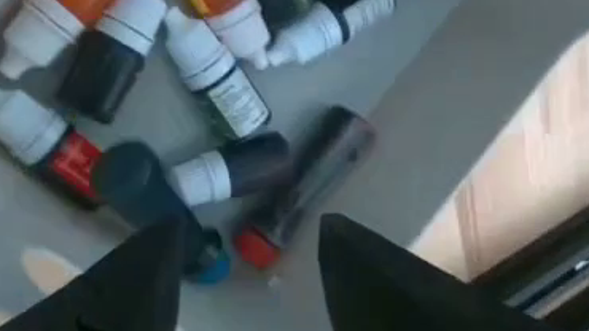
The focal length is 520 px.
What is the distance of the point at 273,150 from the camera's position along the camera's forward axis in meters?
0.172

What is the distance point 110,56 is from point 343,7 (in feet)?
0.256

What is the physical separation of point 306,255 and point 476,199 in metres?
0.104

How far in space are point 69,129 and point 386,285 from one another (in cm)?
10.8

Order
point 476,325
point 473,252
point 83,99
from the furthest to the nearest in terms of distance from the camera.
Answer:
point 473,252
point 83,99
point 476,325

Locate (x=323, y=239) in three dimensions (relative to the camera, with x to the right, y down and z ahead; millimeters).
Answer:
(6, 15, 110)

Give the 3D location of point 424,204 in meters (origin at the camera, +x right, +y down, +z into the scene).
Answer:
(0.039, 0.012, 0.170)

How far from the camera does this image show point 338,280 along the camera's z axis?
99 millimetres

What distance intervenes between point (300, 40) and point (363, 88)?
0.041m

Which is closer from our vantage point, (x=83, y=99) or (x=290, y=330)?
(x=83, y=99)

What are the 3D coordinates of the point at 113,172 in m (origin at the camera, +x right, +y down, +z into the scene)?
(-0.053, 0.002, 0.144)

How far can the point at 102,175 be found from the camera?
0.144 m

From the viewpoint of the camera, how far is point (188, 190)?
0.158 metres

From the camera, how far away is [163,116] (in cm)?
16.8

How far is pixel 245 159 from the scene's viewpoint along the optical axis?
0.167 m

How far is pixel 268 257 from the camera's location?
0.621 ft

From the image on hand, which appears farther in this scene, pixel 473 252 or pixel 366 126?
pixel 473 252

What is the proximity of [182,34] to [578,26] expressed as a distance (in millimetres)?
120

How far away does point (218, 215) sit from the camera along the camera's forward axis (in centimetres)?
18.2

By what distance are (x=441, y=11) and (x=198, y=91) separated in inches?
4.04

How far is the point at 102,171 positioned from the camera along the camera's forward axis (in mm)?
145

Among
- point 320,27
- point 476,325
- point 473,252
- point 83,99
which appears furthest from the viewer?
point 473,252

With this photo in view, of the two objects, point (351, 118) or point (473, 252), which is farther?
point (473, 252)
